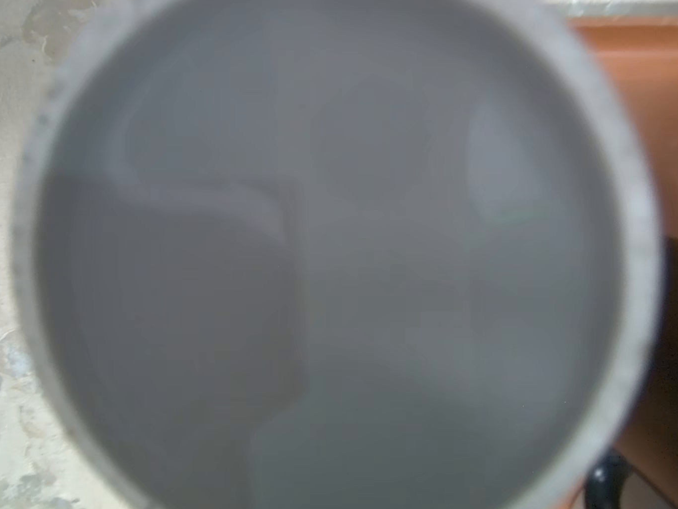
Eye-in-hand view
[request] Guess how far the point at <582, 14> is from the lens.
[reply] 131 mm from the camera.
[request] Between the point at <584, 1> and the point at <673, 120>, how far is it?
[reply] My estimate is 57 mm.
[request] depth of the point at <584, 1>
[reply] Its depth is about 130 mm.
